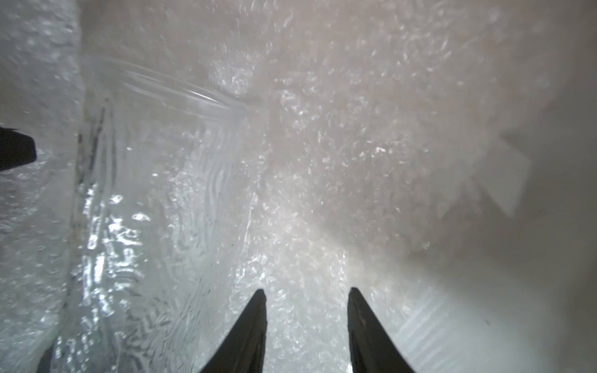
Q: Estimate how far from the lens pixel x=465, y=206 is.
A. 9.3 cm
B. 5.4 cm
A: A
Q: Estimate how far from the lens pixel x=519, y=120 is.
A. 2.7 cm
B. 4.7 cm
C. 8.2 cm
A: C
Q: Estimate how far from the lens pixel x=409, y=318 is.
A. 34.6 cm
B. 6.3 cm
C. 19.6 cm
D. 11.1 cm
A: D
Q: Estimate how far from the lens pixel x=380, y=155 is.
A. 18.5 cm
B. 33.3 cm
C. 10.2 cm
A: C
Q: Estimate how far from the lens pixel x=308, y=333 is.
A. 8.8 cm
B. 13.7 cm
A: B
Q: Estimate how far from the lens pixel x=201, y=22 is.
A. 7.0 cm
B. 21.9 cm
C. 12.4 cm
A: C
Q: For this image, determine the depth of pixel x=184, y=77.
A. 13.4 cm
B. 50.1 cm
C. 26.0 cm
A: A
